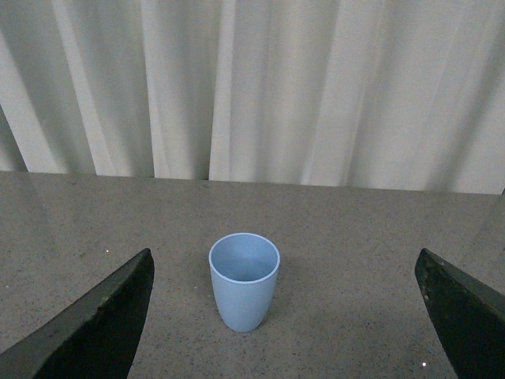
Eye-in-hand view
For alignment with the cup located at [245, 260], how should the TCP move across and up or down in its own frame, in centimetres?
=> 1.7 cm to the left / 19.9 cm down.
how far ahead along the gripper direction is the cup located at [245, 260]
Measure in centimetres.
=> 22.3 cm.
